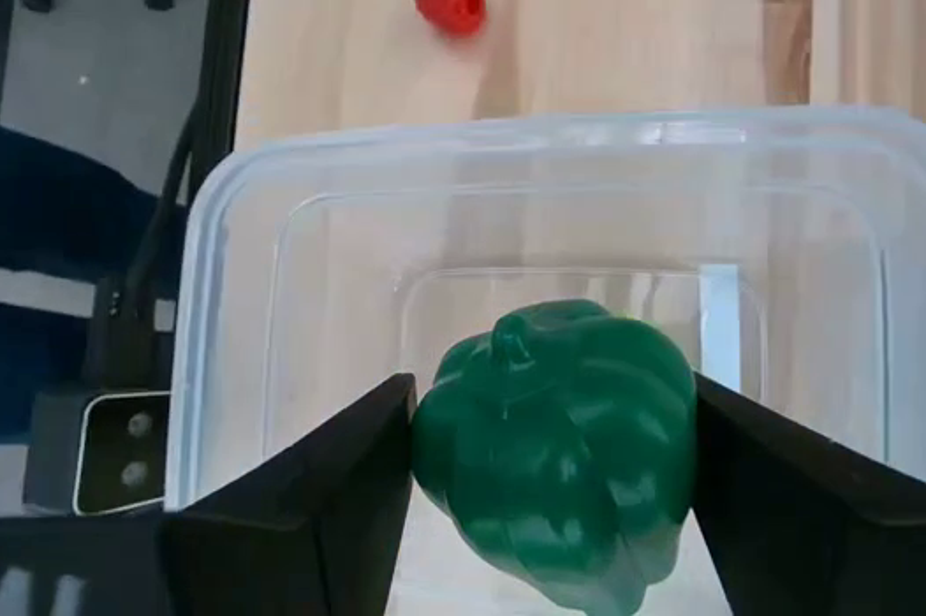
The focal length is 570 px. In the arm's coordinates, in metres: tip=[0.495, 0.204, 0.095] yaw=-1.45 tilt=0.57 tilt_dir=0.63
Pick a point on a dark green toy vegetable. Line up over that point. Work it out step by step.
Dark green toy vegetable: pixel (553, 463)
Where the gripper would land: (552, 396)
Gap right in the picture ≈ 0.006 m
Gap up in the picture ≈ -0.009 m
Picture right, in the arm's axes = (cos(yaw), sin(yaw)) = (cos(-1.45), sin(-1.45)) = (0.121, -0.993)
Picture up, in the arm's axes = (-sin(yaw), cos(yaw)) = (0.993, 0.121)
Move = gap right × picture right + gap up × picture up = 0.006 × (0.121, -0.993) + (-0.009) × (0.993, 0.121) = (-0.008, -0.007) m
New position = tip + move = (0.495, 0.204) + (-0.008, -0.007) = (0.487, 0.197) m
Distance to move = √((-0.008)² + (-0.007)²) = 0.011 m
Lined up to begin with (within 0.02 m)? 0.011 < 0.02, so yes
